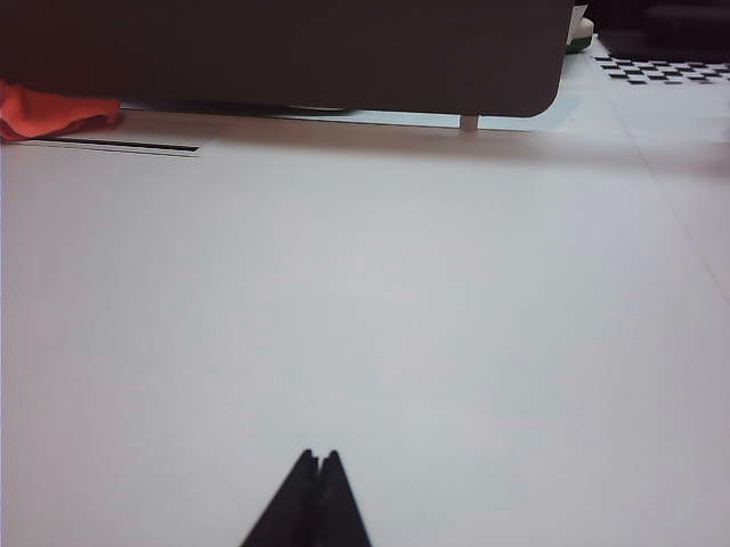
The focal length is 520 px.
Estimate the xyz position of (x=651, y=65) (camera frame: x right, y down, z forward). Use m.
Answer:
(0.526, -0.388, 0.978)

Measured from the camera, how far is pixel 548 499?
0.252 m

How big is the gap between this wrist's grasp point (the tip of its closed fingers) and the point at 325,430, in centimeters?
19.7

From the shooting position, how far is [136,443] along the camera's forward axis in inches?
10.95

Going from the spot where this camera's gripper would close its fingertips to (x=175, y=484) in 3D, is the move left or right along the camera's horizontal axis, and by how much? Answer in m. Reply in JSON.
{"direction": "left", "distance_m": 0.088}

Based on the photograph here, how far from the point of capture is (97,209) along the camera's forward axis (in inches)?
19.86

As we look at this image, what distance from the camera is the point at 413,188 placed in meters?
0.545

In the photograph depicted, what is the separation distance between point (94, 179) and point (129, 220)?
0.118 m

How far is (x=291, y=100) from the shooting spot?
0.703m

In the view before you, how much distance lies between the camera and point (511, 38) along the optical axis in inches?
24.00

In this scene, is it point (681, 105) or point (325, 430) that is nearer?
point (325, 430)

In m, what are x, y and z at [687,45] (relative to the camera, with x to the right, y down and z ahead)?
(0.635, -0.457, 1.044)

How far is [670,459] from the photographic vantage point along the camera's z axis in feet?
0.889

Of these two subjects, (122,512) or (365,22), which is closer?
(122,512)

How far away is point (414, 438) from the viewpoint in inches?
11.09

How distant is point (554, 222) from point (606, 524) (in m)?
0.298

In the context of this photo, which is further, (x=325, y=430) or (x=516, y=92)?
(x=516, y=92)

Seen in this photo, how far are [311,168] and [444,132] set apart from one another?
0.202 meters

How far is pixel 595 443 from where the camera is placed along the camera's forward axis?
0.916 ft

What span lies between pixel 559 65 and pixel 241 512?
59.4 cm

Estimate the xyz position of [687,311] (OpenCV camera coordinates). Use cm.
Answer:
(22.6, 2.9, 37.3)

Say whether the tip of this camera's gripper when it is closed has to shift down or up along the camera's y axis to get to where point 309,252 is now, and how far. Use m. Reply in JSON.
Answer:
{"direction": "up", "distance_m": 0.054}

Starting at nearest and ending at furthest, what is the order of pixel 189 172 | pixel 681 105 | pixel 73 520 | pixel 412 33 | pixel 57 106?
1. pixel 73 520
2. pixel 189 172
3. pixel 412 33
4. pixel 57 106
5. pixel 681 105

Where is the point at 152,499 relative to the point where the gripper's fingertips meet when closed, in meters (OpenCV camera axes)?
(-0.097, 0.073, 0.156)

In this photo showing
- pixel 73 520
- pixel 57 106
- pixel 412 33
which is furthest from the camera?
pixel 57 106

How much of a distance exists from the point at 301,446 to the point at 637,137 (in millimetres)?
606

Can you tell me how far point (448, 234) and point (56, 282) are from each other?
322 millimetres
